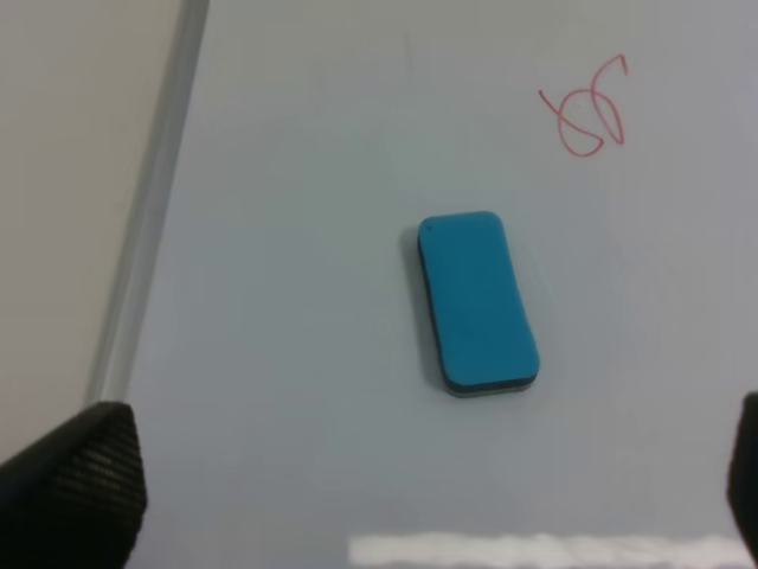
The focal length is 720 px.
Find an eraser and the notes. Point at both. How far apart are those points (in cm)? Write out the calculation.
Eraser: at (476, 302), depth ≈ 38.2 cm
Notes: at (586, 109), depth ≈ 46.0 cm
Gap across the image ≈ 14.5 cm
Depth gap = 46.0 - 38.2 = 7.8 cm
Straight-line distance = √(gap across the image² + depth gap²) = √(14.5² + 7.8²) = 16.5 cm
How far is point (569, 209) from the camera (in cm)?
43.1
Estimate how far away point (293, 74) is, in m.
0.482
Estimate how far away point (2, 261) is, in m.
0.426
